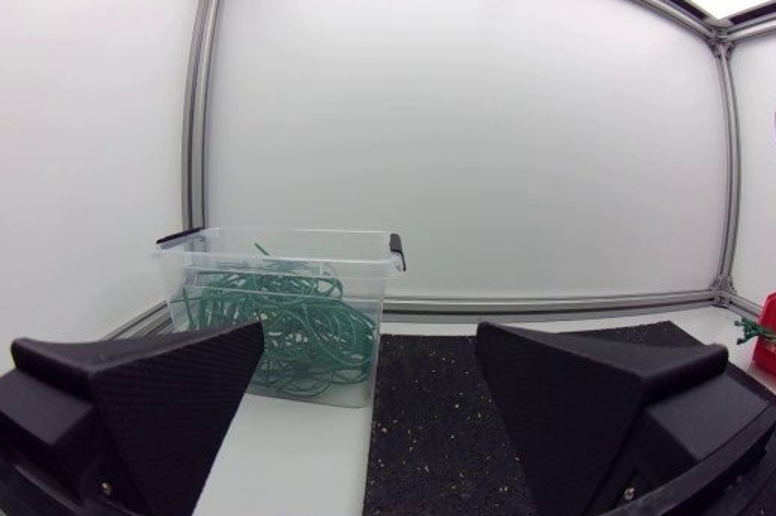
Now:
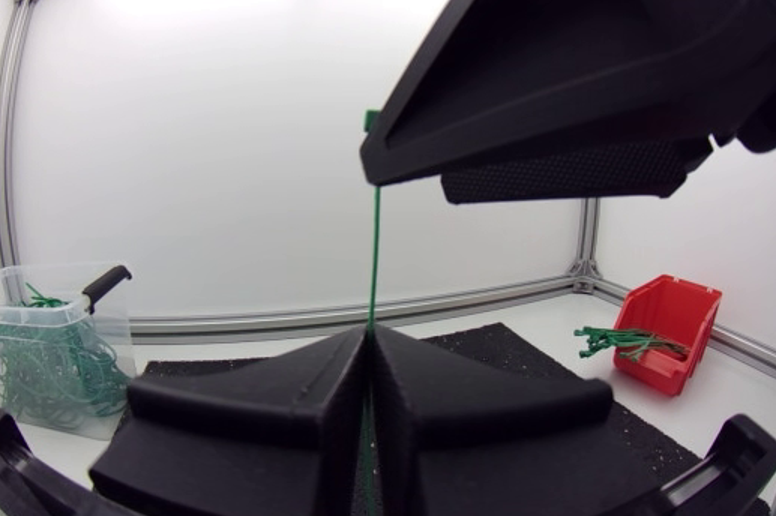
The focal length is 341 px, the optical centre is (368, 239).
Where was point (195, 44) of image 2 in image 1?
[428, 42]
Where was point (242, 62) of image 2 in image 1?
[474, 65]
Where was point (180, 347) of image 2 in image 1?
[401, 324]
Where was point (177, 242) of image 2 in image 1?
[408, 224]
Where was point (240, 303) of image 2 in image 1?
[459, 288]
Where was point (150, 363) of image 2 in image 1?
[384, 336]
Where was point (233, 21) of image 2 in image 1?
[461, 27]
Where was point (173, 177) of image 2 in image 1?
[409, 163]
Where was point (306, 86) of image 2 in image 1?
[530, 95]
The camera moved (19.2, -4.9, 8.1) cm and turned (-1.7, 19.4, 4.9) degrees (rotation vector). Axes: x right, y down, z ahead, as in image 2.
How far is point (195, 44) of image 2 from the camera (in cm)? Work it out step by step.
In image 1: (428, 42)
Lens distortion: too large to triangulate
Depth by eye ~ 46.8 cm
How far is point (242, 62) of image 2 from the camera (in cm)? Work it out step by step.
In image 1: (474, 65)
Lens distortion: too large to triangulate
Depth by eye ~ 50.1 cm
